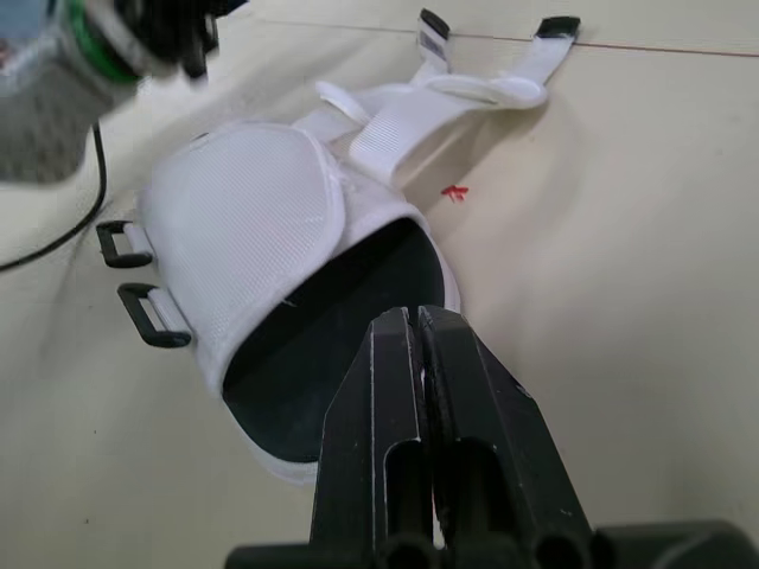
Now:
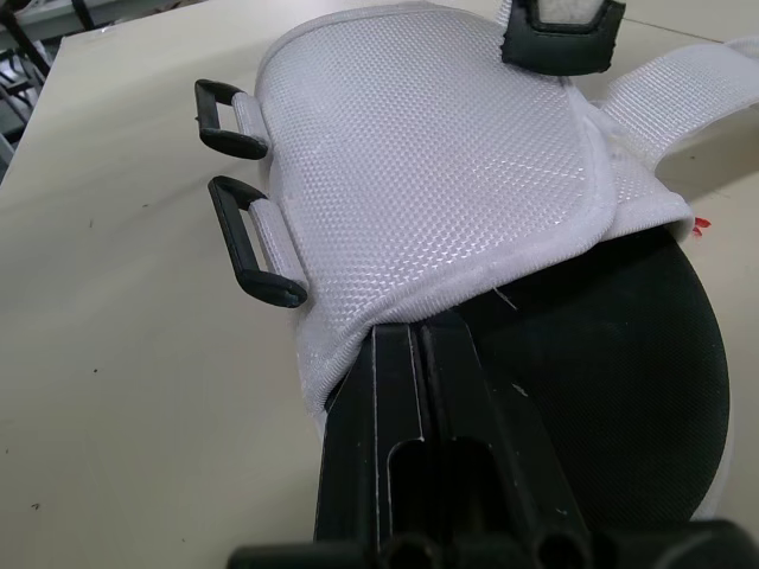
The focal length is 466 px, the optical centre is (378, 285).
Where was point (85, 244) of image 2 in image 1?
[72, 350]
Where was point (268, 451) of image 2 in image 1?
[226, 425]
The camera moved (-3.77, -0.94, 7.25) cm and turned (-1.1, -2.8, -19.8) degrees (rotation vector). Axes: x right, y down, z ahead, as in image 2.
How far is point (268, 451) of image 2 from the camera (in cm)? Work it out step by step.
In image 1: (226, 425)
Lens distortion: small
Corrected for the turn = (226, 425) rotated by (1.1, 2.8, 19.8) degrees = (215, 359)
Parallax in y = 359 - 451 = -92 px
Pixels from centre = 359 - 285 = 74 px
Depth = (focal length * move down - pixels from centre * move ahead) / parallax = (466 * (-0.94) - 74 * 7.25) / (-92) = (-438.04 - 536.5) / (-92) = -974.54 / (-92) = 10.6 cm
